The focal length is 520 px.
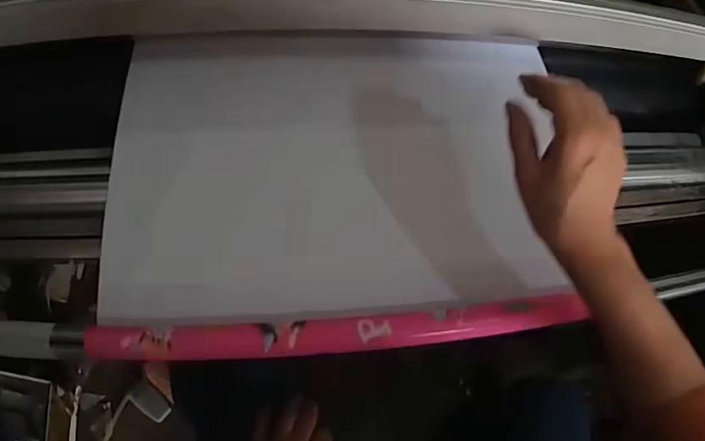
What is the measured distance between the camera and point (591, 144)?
0.302 meters

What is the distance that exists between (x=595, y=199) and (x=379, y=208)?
0.657ft

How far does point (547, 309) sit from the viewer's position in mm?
407

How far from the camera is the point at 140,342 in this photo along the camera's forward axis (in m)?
0.349

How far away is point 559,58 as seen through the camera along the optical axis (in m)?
0.571

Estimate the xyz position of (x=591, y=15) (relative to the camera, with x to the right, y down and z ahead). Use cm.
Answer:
(19.3, -16.6, 36.3)

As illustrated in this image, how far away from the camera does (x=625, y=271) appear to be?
303 millimetres

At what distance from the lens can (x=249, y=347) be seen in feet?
1.184

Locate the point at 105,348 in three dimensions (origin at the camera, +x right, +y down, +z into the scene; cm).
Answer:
(-18.2, 9.6, 34.0)

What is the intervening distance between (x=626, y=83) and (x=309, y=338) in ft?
1.703

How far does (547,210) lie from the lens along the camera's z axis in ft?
1.053

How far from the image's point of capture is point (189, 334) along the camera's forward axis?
359 mm

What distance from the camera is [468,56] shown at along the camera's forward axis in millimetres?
558

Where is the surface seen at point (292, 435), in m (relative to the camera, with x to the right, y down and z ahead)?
(-0.062, 0.210, 0.473)
